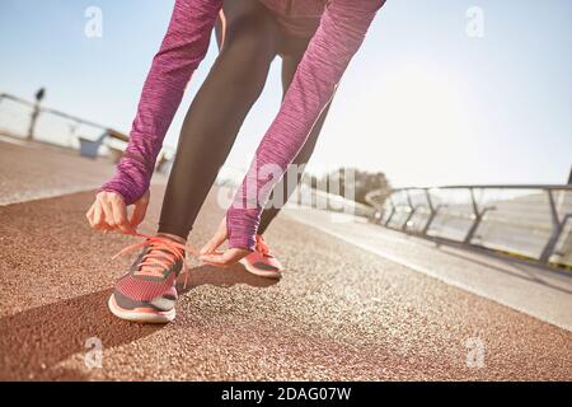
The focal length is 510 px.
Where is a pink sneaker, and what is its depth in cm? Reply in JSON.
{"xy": [262, 261], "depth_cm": 185.1}
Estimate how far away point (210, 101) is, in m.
1.447
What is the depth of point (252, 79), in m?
1.517
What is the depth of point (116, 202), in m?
1.256
